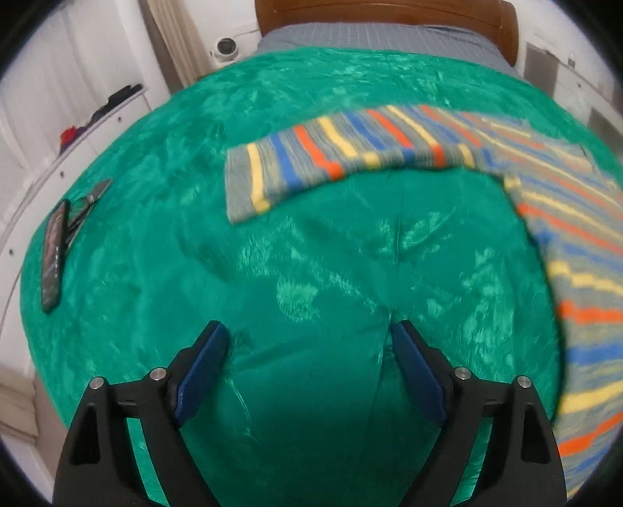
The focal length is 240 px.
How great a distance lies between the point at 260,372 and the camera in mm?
93

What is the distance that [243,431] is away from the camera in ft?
0.259

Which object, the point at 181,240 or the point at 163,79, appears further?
the point at 163,79

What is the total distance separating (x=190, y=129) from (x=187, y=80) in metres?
1.820

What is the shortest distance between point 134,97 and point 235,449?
6.682 feet

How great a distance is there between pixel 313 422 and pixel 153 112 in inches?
27.19

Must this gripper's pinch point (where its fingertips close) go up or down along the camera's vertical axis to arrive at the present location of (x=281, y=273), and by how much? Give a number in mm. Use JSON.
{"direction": "up", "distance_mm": 27}

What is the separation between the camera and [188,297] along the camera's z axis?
119 millimetres

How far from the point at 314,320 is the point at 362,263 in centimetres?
3.6

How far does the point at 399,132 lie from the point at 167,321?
0.693 ft

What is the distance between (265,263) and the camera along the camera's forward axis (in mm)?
124

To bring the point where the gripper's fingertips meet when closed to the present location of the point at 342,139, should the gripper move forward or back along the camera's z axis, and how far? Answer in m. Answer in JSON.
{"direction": "forward", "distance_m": 0.046}

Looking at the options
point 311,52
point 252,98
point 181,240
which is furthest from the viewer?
point 311,52

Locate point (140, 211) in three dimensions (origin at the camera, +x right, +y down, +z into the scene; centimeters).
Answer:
(-15.0, -4.2, 17.5)

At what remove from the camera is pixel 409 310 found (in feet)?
0.323

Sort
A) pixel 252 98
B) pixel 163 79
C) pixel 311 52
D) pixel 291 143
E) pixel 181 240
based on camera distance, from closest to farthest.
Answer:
1. pixel 181 240
2. pixel 291 143
3. pixel 252 98
4. pixel 311 52
5. pixel 163 79

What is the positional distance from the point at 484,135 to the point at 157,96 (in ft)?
6.876

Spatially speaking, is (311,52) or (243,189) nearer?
(243,189)

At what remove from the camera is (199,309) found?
0.375 ft

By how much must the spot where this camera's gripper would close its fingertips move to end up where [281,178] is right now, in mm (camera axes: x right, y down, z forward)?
(-17, -88, 23)

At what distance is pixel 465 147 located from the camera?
148 millimetres

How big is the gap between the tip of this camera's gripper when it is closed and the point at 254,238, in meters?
0.056

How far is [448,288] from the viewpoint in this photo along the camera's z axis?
0.329ft

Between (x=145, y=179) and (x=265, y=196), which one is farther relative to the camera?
(x=145, y=179)

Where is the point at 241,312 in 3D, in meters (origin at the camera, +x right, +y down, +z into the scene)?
(-0.032, 0.026, 0.111)

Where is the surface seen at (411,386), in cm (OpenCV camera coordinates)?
(3.9, 4.8, 7.5)

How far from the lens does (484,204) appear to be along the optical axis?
125mm
